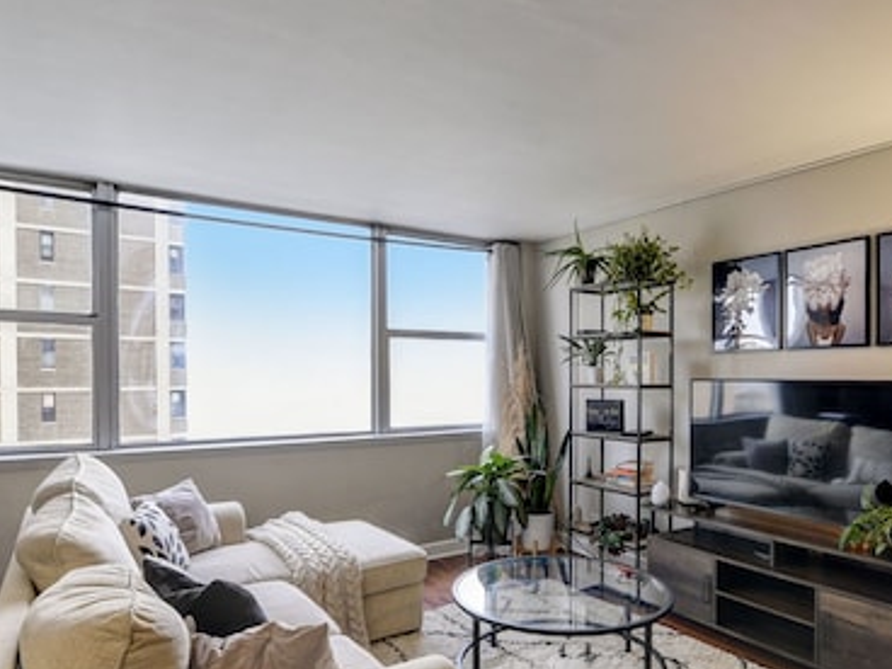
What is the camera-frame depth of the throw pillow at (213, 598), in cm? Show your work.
Edge pixels: (144, 579), (267, 618)
Real size parallel to the image plane ≈ 32.9 cm
Size in pixels = √((267 - 144)² + (618 - 579)²) = 129 px
Focal length ≈ 630 px
Distance from the camera = focal length · real size / size in pixels = 630 · 32.9 / 129 = 160.7 cm
